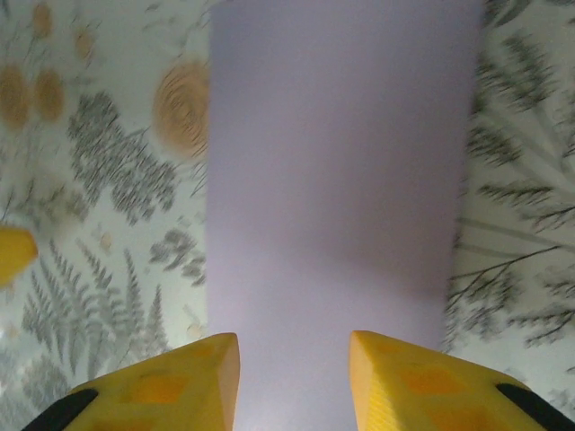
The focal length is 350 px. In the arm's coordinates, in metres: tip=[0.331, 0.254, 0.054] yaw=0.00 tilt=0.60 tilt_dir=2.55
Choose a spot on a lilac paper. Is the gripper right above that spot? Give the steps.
Lilac paper: at (342, 96)
Where the gripper would land: (349, 298)
Error right in the image ~ -0.002 m
Error up in the image ~ 0.072 m
Image right, in the arm's axes = (cos(yaw), sin(yaw)) = (cos(0.00), sin(0.00)) = (1.000, 0.000)
Image up, in the arm's axes = (-sin(yaw), cos(yaw)) = (0.000, 1.000)
Move = error right * image right + error up * image up = -0.002 * (1.000, 0.000) + 0.072 * (0.000, 1.000) = (-0.002, 0.072) m
New position = tip + move = (0.331, 0.254) + (-0.002, 0.072) = (0.329, 0.326) m
Distance to move = sqrt((-0.002)**2 + 0.072**2) = 0.072 m
Lined up (within 0.02 m)? 0.072 >= 0.02, so no
